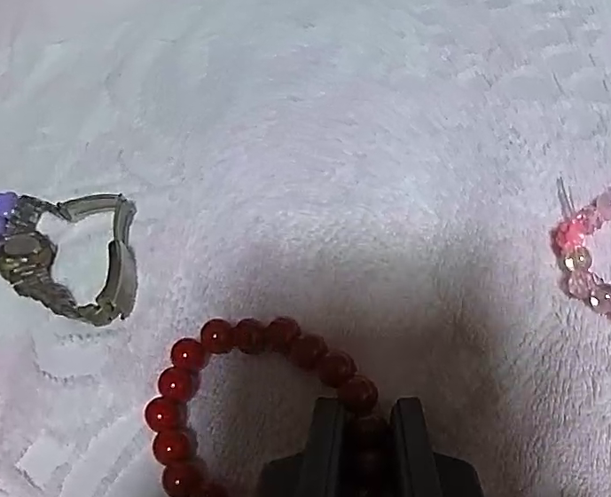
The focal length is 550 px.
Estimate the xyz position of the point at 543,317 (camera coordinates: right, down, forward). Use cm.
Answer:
(5.9, 1.7, 12.5)

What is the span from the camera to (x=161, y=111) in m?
0.251

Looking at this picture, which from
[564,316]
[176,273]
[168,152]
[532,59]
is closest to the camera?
[564,316]

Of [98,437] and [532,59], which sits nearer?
[98,437]

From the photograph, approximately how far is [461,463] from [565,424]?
3.1 centimetres

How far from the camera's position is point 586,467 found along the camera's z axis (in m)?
0.097

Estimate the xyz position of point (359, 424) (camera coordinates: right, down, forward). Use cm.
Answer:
(1.2, 3.9, 11.7)

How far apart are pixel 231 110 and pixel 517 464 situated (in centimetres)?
18.0

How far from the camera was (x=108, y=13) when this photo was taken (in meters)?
0.442

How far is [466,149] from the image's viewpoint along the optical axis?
0.559ft

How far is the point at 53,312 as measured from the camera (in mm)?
176

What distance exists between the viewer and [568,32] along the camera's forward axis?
199 millimetres

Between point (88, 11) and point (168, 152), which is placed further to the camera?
point (88, 11)

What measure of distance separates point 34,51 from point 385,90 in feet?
1.282

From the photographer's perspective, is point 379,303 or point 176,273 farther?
point 176,273

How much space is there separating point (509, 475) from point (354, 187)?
3.99 inches

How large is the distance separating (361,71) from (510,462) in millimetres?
167

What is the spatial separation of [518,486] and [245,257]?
0.103m

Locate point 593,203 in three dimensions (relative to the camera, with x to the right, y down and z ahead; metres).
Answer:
(0.083, -0.014, 0.141)

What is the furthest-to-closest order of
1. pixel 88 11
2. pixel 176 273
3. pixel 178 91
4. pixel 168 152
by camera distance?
1. pixel 88 11
2. pixel 178 91
3. pixel 168 152
4. pixel 176 273

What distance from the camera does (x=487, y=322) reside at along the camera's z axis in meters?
0.129

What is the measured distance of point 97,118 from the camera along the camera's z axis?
0.900 ft

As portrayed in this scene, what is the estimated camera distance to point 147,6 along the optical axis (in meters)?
0.408
